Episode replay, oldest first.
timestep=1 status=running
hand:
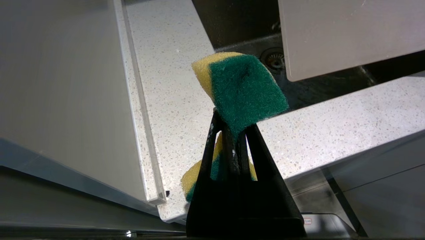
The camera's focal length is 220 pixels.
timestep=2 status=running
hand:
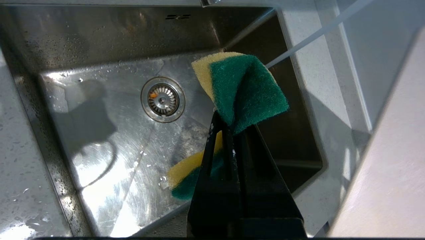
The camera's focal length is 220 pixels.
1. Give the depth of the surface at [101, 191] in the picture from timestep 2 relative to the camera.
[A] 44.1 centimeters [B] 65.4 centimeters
A
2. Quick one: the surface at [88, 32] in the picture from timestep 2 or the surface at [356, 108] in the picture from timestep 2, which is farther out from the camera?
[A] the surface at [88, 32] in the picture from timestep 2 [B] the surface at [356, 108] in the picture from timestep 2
B
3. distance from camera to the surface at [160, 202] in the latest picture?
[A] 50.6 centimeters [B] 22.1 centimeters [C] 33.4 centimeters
A
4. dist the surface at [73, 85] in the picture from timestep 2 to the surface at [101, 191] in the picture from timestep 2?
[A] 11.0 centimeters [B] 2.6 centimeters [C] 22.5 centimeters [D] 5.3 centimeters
C
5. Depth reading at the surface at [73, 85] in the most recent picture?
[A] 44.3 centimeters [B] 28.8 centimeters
A
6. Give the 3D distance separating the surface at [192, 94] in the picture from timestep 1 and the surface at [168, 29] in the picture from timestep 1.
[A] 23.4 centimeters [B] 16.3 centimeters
B
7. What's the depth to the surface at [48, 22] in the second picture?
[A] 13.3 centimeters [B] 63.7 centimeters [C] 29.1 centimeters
C
